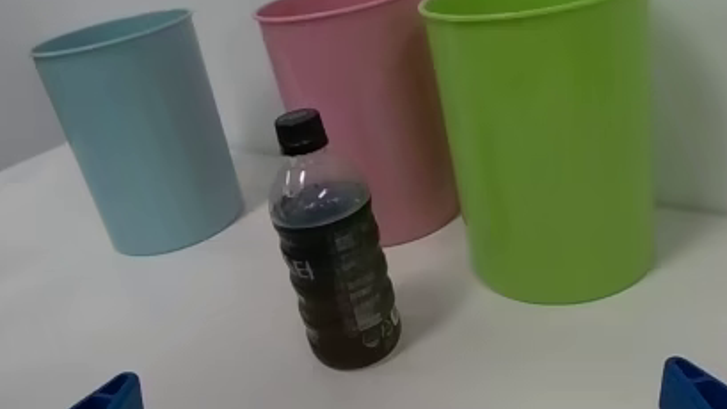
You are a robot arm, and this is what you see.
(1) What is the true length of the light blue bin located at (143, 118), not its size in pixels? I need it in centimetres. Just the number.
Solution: 26.5
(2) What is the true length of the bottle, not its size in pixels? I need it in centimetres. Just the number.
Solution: 18.3
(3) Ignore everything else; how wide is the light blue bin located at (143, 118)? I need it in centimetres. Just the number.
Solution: 14.4
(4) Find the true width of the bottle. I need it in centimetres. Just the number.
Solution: 6.4
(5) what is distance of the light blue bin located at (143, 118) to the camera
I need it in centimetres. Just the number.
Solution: 66.8
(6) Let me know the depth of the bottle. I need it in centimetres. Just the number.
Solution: 44.6
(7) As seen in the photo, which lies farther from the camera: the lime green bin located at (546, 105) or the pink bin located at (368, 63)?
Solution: pink bin
